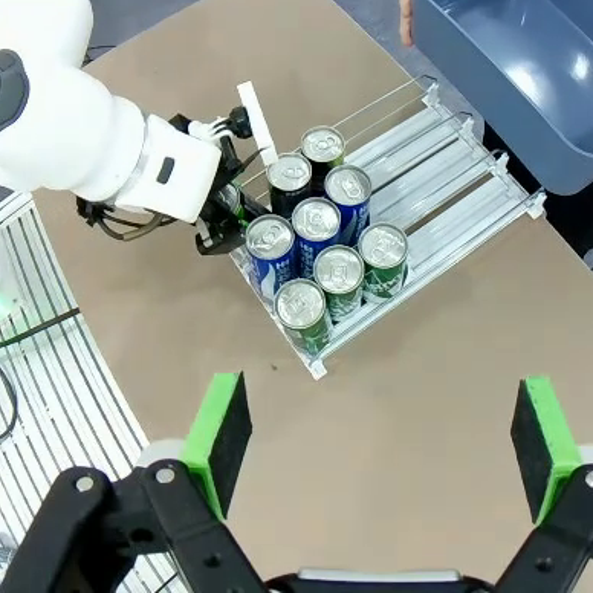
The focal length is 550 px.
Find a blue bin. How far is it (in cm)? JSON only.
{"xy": [547, 49], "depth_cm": 58.2}
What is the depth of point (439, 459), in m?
0.612
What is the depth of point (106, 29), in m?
1.996
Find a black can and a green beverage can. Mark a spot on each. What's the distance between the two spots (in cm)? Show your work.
Black can: pixel (289, 176), depth ≈ 59.5 cm
Green beverage can: pixel (300, 303), depth ≈ 54.0 cm
Offset in the image plane ≈ 13.3 cm
Depth offset = 59.5 - 54.0 = 5.5 cm
Distance = √(offset in the image plane² + depth offset²) = √(13.3² + 5.5²) = 14.4 cm
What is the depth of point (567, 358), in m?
0.660
